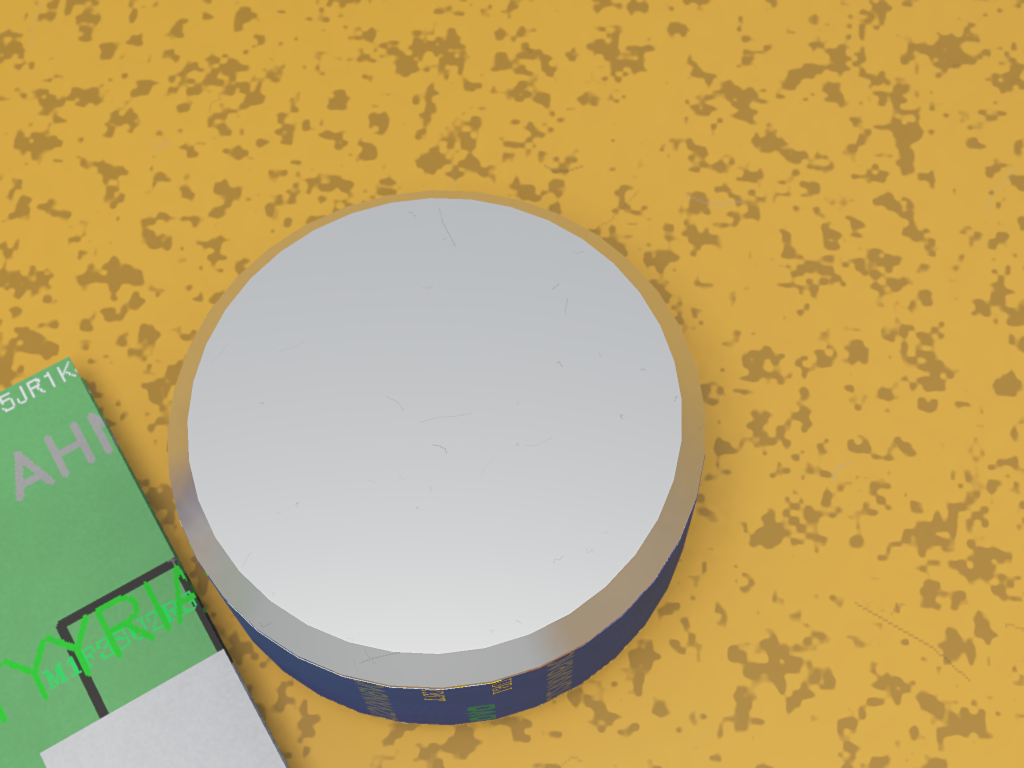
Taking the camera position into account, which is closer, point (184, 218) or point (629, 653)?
point (629, 653)

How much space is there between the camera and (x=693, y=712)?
0.823 ft

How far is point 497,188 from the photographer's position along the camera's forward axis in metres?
0.29

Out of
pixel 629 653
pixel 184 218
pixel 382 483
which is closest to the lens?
pixel 382 483

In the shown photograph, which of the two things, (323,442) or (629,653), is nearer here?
(323,442)

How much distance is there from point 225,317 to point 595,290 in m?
0.06

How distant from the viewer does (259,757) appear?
0.785 ft

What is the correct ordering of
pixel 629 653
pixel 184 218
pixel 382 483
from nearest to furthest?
pixel 382 483 → pixel 629 653 → pixel 184 218

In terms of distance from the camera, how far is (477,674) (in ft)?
0.73

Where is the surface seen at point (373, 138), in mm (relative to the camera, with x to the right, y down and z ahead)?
(-27, -48, 299)

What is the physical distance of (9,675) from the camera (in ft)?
0.81

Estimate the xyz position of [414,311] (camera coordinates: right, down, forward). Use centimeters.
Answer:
(-1.6, -1.2, 24.3)

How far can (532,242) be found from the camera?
24.8 centimetres

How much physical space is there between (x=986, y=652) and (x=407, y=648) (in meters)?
0.10

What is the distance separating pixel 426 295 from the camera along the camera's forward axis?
0.24 metres

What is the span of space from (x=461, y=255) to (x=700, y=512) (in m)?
0.06

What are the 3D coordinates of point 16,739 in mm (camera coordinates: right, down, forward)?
(-79, 57, 241)

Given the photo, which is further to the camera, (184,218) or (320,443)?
(184,218)

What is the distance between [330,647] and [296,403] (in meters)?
0.04

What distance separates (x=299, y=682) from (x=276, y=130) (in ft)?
0.36

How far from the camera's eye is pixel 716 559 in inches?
10.30

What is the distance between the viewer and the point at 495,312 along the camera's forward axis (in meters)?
0.24

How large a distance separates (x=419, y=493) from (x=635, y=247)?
8.0 centimetres
